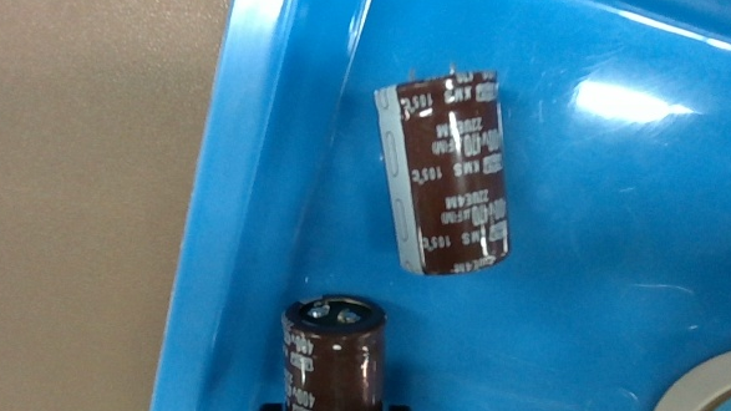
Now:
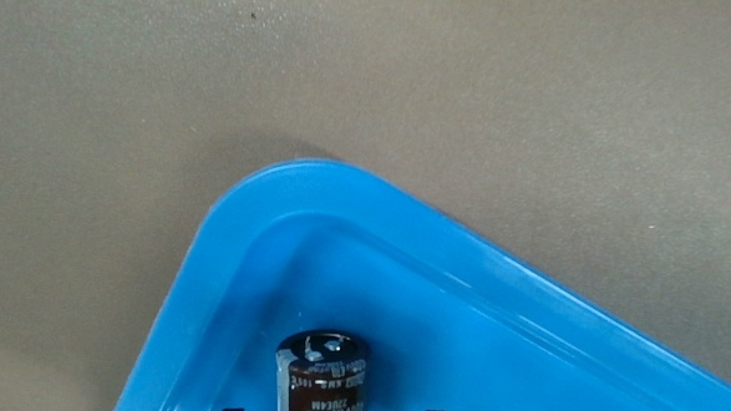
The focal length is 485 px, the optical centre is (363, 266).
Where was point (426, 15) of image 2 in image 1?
out of view
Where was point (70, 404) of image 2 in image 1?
[136, 272]
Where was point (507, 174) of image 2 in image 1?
out of view
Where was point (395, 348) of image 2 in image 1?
[518, 89]
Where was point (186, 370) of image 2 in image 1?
[264, 124]
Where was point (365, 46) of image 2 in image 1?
out of view
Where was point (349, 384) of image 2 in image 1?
[480, 96]
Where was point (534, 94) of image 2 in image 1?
out of view
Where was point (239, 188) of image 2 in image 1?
out of view
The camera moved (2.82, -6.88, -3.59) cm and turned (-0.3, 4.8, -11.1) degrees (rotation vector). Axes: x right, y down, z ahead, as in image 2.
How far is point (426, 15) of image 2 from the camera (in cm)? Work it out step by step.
Match in image 1: out of view, so can't triangulate
Estimated depth ≈ 14.0 cm
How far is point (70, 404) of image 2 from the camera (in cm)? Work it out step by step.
Match in image 1: (136, 272)
Lens distortion: small
With the camera's turn undone = (136, 272) rotated by (0.3, -4.8, 11.1) degrees = (88, 220)
Parallax in y = 220 - 404 = -184 px
Pixels from centre = 220 - 266 = -46 px
Depth = (focal length · move down - pixels from centre · move ahead) / parallax = (485 · (-6.88) - (-46) · (-3.59)) / (-184) = (-3336.8 - 165.14) / (-184) = -3501.94 / (-184) = 19.0 cm
